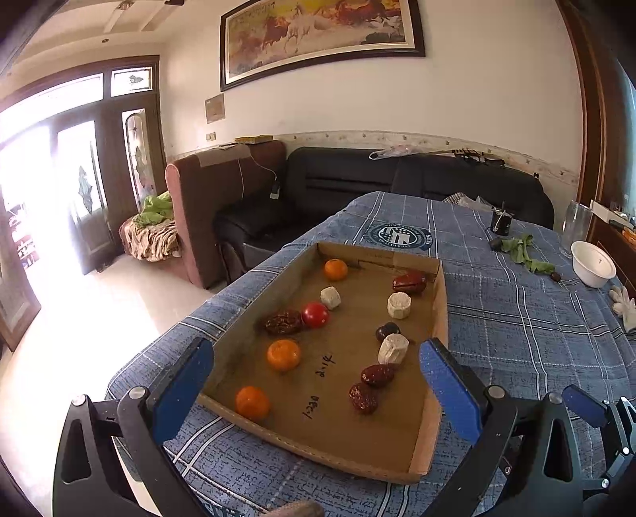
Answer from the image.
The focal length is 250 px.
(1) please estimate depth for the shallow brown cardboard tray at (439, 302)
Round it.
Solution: 0.27 m.
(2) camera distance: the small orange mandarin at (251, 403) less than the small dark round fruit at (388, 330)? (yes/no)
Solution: Yes.
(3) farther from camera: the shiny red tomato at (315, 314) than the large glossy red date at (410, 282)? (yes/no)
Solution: No.
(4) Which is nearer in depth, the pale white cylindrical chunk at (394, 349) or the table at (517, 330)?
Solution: The pale white cylindrical chunk.
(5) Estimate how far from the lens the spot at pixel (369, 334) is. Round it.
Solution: 0.27 m.
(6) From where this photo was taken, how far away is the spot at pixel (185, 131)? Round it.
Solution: 2.33 m.
